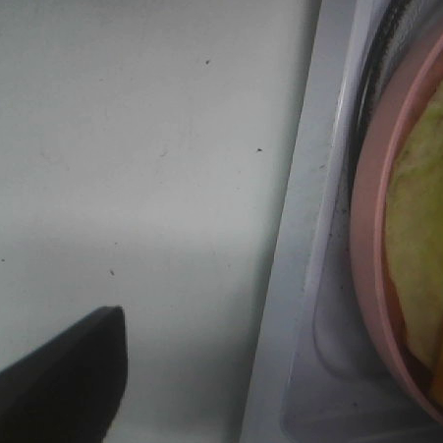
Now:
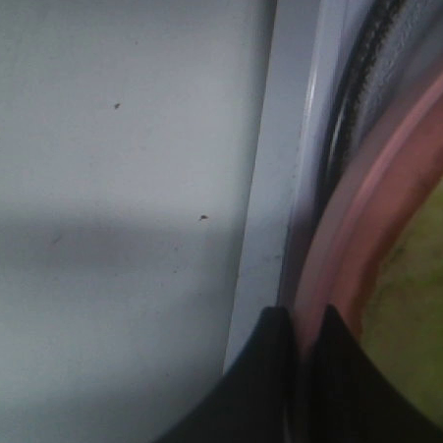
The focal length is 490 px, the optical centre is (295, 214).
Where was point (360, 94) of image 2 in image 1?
[383, 57]
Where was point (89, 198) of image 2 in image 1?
[186, 127]
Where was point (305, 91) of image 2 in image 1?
[346, 53]
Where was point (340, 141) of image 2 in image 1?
[368, 87]
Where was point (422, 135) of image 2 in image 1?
[423, 82]
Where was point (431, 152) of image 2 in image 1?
[428, 94]
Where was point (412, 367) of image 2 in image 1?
[410, 234]
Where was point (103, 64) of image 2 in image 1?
[200, 32]
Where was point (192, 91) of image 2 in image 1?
[256, 56]
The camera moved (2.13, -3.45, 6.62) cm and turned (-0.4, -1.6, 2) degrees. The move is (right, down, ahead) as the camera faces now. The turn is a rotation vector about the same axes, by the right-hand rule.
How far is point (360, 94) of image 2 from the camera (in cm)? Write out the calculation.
Same point in image 1: (383, 57)
Lens distortion: small
Corrected for the turn = (383, 57) rotated by (0.4, 1.6, -2) degrees = (392, 49)
Parallax in y = 49 - 94 = -45 px
Pixels from centre = 49 - 214 = -165 px
Depth = (focal length * move down - pixels from centre * move ahead) / parallax = (490 * (-3.45) - (-165) * 6.62) / (-45) = (-1690.5 - (-1092.3)) / (-45) = -598.2 / (-45) = 13.3 cm
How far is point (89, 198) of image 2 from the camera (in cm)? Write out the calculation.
Same point in image 1: (186, 127)
Lens distortion: small
Corrected for the turn = (186, 127) rotated by (0.4, 1.6, -2) degrees = (197, 128)
Parallax in x = 197 - 89 = 108 px
Pixels from centre = 197 - 295 = -98 px
Depth = (focal length * move right - pixels from centre * move ahead) / parallax = (490 * 2.13 - (-98) * 6.62) / 108 = (1043.7 - (-648.76)) / 108 = 1692.46 / 108 = 15.7 cm
